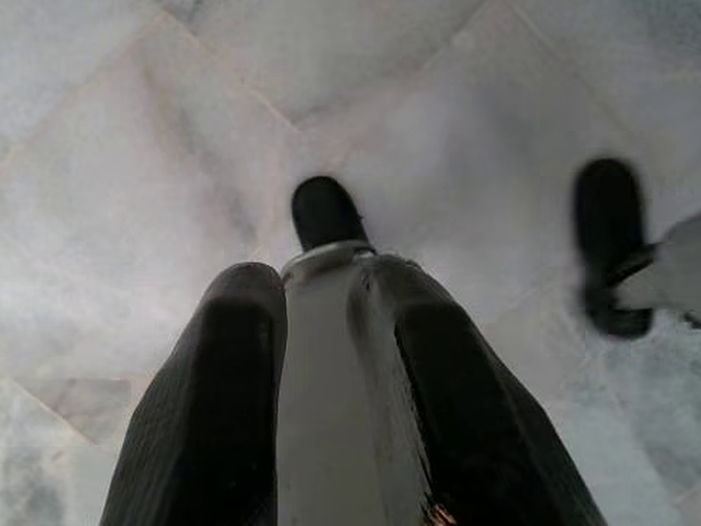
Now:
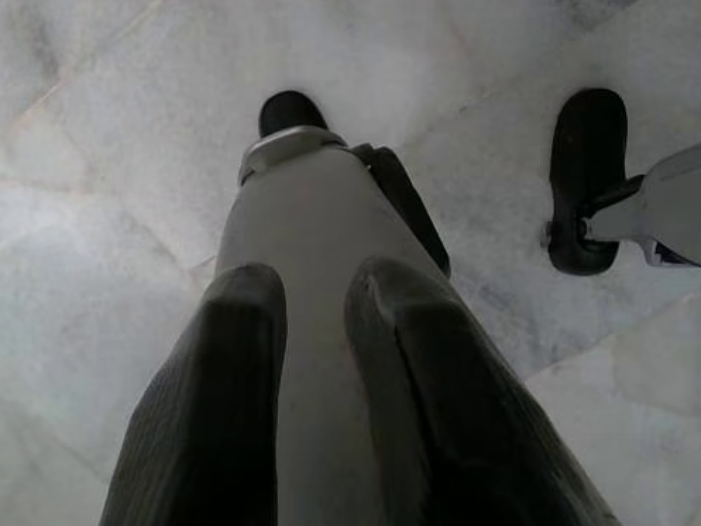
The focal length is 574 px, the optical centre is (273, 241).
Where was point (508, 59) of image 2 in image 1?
[681, 145]
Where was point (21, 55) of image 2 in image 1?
[220, 226]
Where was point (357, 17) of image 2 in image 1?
[528, 136]
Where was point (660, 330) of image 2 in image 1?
out of view
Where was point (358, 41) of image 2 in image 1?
[533, 157]
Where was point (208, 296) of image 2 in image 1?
on the gripper
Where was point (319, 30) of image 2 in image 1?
[494, 154]
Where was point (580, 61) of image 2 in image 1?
out of view
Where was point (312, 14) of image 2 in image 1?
[485, 141]
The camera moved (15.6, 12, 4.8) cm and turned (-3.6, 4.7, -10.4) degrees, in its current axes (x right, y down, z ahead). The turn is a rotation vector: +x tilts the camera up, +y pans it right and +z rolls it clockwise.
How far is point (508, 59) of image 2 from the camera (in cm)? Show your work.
Match in image 1: (681, 145)
Lens distortion: small
Corrected for the turn = (681, 145) rotated by (3.6, -4.7, 10.4) degrees = (630, 182)
Shift in y = 182 − 59 = 123 px
Pixels from centre = 182 − 241 = -59 px
Depth = (focal length × move down − pixels from centre × move ahead) / shift = (574 × 12 − (-59) × 4.8) / 123 = (6888 − (-283.2)) / 123 = 7171.2 / 123 = 58.3 cm
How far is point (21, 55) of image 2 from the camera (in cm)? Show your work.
Match in image 1: (220, 226)
Lens distortion: small
Corrected for the turn = (220, 226) rotated by (3.6, -4.7, 10.4) degrees = (179, 176)
Shift in x = 179 − 21 = 158 px
Pixels from centre = 179 − 273 = -94 px
Depth = (focal length × move right − pixels from centre × move ahead) / shift = (574 × 15.6 − (-94) × 4.8) / 158 = (8954.4 − (-451.2)) / 158 = 9405.6 / 158 = 59.5 cm
